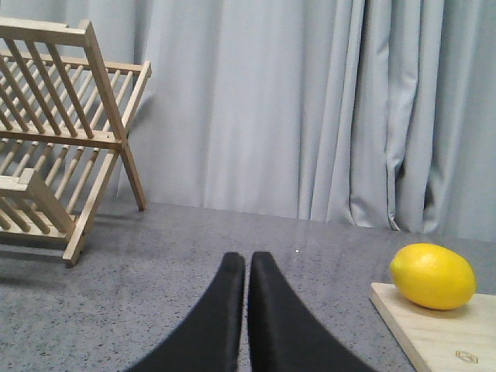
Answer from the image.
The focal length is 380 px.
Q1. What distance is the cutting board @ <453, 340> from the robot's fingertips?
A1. 12.3 inches

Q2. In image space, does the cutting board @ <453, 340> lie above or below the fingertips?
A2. below

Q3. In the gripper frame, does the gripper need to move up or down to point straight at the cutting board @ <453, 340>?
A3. down

